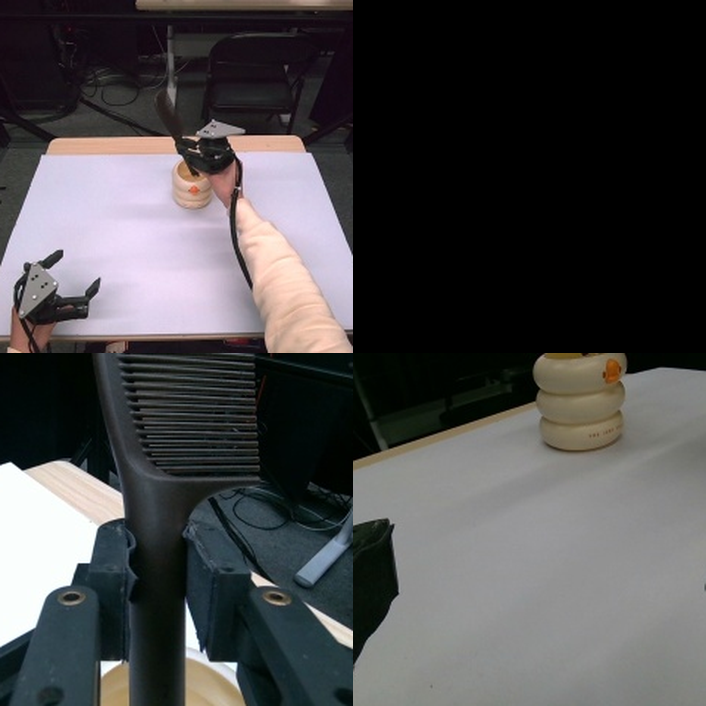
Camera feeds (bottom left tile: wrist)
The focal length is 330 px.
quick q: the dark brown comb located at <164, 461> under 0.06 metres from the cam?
No.

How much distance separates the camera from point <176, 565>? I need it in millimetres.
97 millimetres.

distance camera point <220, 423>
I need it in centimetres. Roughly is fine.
10 centimetres.

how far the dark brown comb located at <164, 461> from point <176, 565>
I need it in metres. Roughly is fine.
0.03 metres.

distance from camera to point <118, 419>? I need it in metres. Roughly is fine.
0.09 metres.

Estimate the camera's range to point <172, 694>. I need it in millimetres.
105 millimetres.

